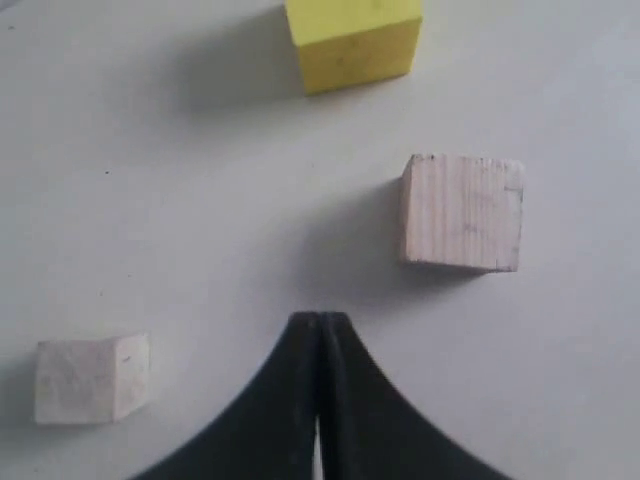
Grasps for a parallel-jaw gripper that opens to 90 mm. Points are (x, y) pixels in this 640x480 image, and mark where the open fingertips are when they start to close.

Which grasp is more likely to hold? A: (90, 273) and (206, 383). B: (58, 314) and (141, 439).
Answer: B

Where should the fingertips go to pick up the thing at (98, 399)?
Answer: [[104, 438], [108, 303]]

